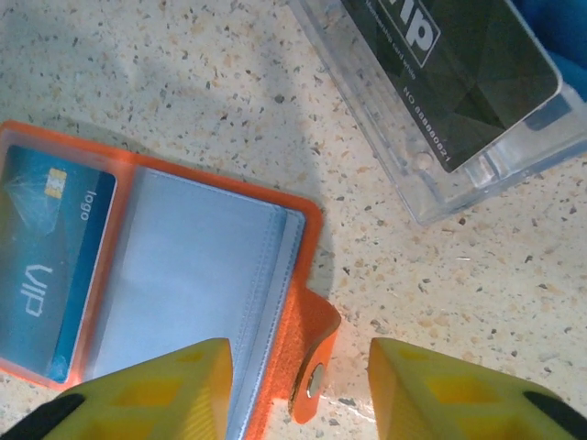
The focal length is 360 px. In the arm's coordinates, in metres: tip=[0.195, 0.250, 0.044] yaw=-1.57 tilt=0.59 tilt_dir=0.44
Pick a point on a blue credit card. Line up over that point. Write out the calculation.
Blue credit card: at (56, 201)
Where the gripper would land: (325, 329)
Error right in the picture ~ -0.104 m
Error up in the picture ~ 0.047 m
Picture right, in the arm's axes = (cos(yaw), sin(yaw)) = (cos(-1.57), sin(-1.57)) = (0.001, -1.000)
Picture up, in the arm's axes = (-sin(yaw), cos(yaw)) = (1.000, 0.001)
Move = error right * picture right + error up * picture up = -0.104 * (0.001, -1.000) + 0.047 * (1.000, 0.001) = (0.047, 0.104) m
New position = tip + move = (0.195, 0.250) + (0.047, 0.104) = (0.242, 0.354) m
Length of the move = sqrt(0.047**2 + 0.104**2) = 0.114 m
Already lined up (within 0.02 m)? 0.114 >= 0.02, so no
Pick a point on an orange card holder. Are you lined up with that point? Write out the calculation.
Orange card holder: at (308, 324)
Where the gripper would land: (325, 329)
Error right in the picture ~ -0.006 m
Error up in the picture ~ 0.001 m
Picture right, in the arm's axes = (cos(yaw), sin(yaw)) = (cos(-1.57), sin(-1.57)) = (0.001, -1.000)
Picture up, in the arm's axes = (-sin(yaw), cos(yaw)) = (1.000, 0.001)
Move = error right * picture right + error up * picture up = -0.006 * (0.001, -1.000) + 0.001 * (1.000, 0.001) = (0.001, 0.006) m
New position = tip + move = (0.195, 0.250) + (0.001, 0.006) = (0.196, 0.256) m
Length of the move = sqrt(0.001**2 + 0.006**2) = 0.006 m
Lined up (within 0.02 m)? 0.006 < 0.02, so yes
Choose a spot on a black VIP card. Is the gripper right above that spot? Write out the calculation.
Black VIP card: at (468, 69)
Where the gripper would land: (325, 329)
Error right in the picture ~ 0.042 m
Error up in the picture ~ 0.068 m
Picture right, in the arm's axes = (cos(yaw), sin(yaw)) = (cos(-1.57), sin(-1.57)) = (0.001, -1.000)
Picture up, in the arm's axes = (-sin(yaw), cos(yaw)) = (1.000, 0.001)
Move = error right * picture right + error up * picture up = 0.042 * (0.001, -1.000) + 0.068 * (1.000, 0.001) = (0.068, -0.042) m
New position = tip + move = (0.195, 0.250) + (0.068, -0.042) = (0.263, 0.208) m
Length of the move = sqrt(0.068**2 + (-0.042)**2) = 0.080 m
Lined up (within 0.02 m)? 0.080 >= 0.02, so no
